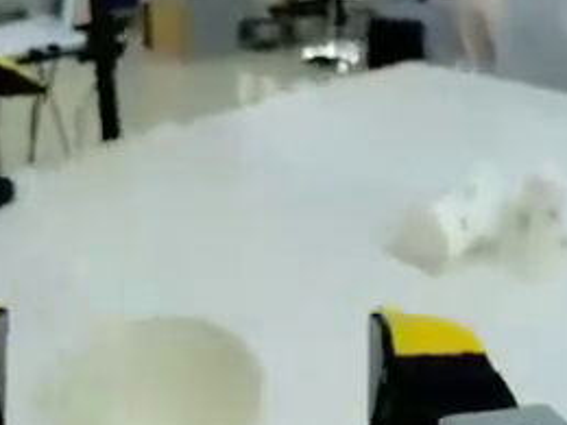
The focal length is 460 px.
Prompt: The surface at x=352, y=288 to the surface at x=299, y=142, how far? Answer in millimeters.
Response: 314 mm.

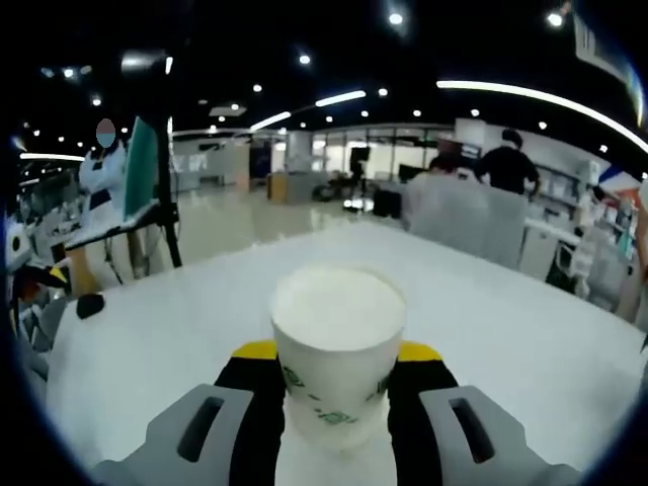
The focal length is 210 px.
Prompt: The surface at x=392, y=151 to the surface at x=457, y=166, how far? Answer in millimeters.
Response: 3453 mm.

